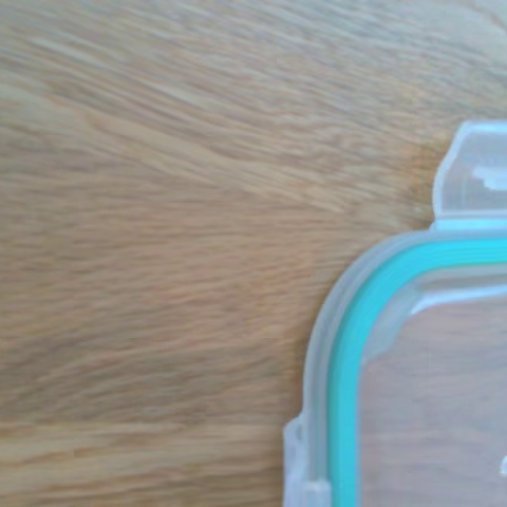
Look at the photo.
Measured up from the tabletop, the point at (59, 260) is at 0.0in.
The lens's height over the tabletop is 4.6in.
